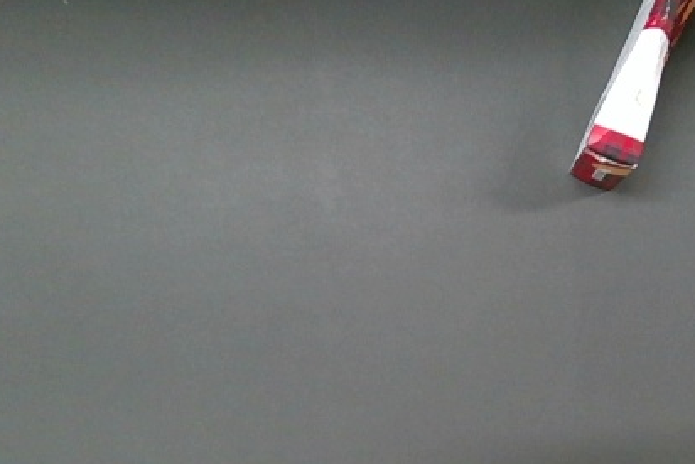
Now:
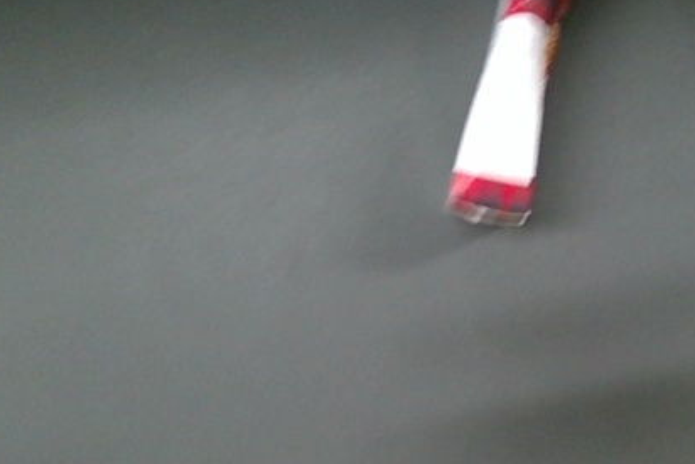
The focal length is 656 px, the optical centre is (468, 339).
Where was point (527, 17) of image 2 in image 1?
[658, 31]
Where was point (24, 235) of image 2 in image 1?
[259, 141]
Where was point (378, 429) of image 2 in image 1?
[485, 329]
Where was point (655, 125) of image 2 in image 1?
out of view
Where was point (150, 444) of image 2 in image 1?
[312, 311]
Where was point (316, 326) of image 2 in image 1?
[454, 242]
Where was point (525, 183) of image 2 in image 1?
[640, 141]
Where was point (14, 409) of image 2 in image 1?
[220, 267]
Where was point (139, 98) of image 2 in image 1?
[361, 58]
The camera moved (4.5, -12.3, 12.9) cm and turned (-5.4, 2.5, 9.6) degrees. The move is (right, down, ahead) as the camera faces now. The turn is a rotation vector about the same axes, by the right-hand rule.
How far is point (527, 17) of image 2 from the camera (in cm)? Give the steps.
Match in image 1: (658, 31)
Lens distortion: small
With the camera's turn undone = (658, 31) rotated by (5.4, -2.5, -9.6) degrees = (575, -71)
Disparity in y = -71 - 17 = -88 px
Pixels from centre = -71 - 339 = -410 px
Depth = (focal length · move down - pixels from centre · move ahead) / disparity = (656 · (-12.3) - (-410) · 12.9) / (-88) = (-8068.8 - (-5289)) / (-88) = -2779.8 / (-88) = 31.6 cm
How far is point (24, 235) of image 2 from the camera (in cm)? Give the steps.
Match in image 1: (259, 141)
Lens distortion: small
With the camera's turn undone = (259, 141) rotated by (5.4, -2.5, -9.6) degrees = (183, 110)
Disparity in x = 183 - 24 = 159 px
Pixels from centre = 183 - 468 = -285 px
Depth = (focal length · move right - pixels from centre · move ahead) / disparity = (656 · 4.5 - (-285) · 12.9) / 159 = (2952 - (-3676.5)) / 159 = 6628.5 / 159 = 41.7 cm
